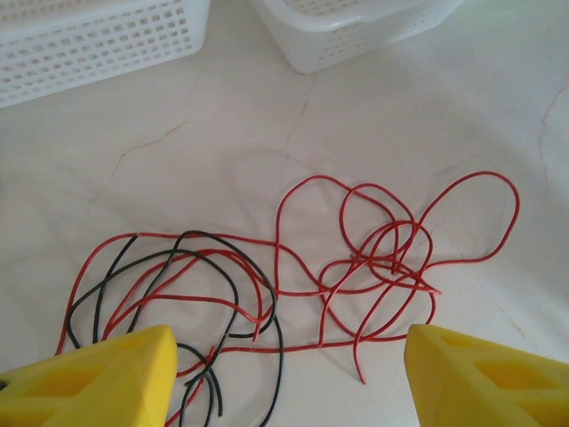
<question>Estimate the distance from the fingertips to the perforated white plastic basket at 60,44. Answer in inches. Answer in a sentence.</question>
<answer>Distance from the claw tips to the perforated white plastic basket at 60,44 is estimated at 11.8 inches.</answer>
